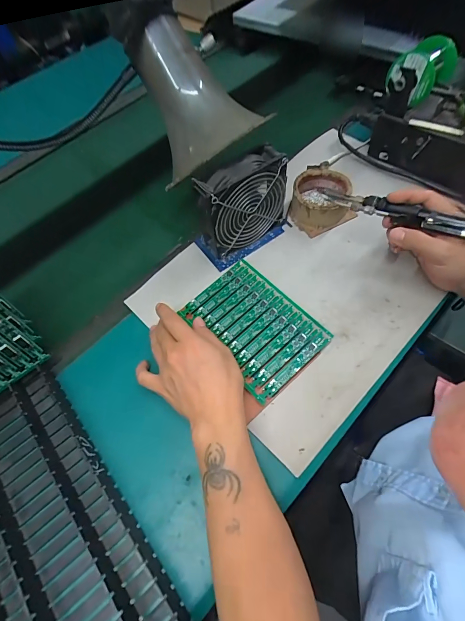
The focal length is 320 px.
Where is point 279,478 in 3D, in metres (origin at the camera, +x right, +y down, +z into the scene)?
(0.050, 0.177, 0.340)

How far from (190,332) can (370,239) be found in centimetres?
30.3

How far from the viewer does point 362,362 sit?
0.39 metres

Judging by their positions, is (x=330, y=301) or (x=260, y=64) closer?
(x=330, y=301)

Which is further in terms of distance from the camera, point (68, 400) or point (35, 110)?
point (35, 110)

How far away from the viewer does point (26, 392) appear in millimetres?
403

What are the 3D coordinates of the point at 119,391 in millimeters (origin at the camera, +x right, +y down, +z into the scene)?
(-140, 100, 400)

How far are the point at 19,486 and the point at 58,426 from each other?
6.9cm

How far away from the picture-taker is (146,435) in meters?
0.37

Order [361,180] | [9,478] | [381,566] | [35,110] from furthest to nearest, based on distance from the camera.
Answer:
[35,110] > [361,180] > [9,478] > [381,566]

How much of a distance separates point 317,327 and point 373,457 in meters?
0.19

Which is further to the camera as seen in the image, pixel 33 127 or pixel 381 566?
pixel 33 127

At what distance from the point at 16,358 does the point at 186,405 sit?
8.37 inches

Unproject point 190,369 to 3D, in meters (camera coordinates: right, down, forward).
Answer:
(-0.044, 0.061, 0.333)

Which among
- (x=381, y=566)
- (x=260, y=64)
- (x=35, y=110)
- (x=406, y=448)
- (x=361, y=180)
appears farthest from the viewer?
(x=35, y=110)

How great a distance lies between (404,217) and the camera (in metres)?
0.39

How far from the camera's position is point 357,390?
0.37 metres

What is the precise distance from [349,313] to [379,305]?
0.135 feet

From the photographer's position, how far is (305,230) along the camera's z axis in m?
0.49

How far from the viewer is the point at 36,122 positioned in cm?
119.8

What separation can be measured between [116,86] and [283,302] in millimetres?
326

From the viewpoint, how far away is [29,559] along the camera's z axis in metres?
0.32

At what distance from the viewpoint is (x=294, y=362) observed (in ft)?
1.27
